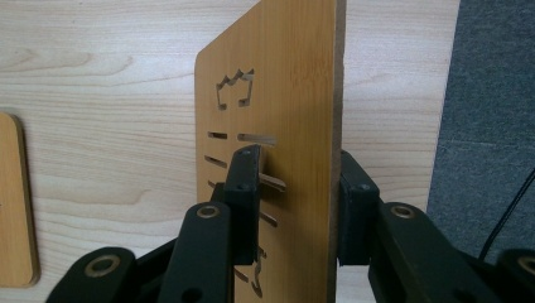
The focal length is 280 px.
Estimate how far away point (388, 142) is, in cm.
18.0
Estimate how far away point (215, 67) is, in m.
0.164
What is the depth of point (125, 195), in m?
0.210
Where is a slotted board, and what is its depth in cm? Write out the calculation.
Location: (19, 269)
Edges: (19, 125), (19, 285)
Size in the image = 285 - 125 = 160 px
Actual size ≈ 13.1 cm
Distance from the camera = focal length * actual size / size in the image = 280 * 13.1 / 160 = 22.9 cm
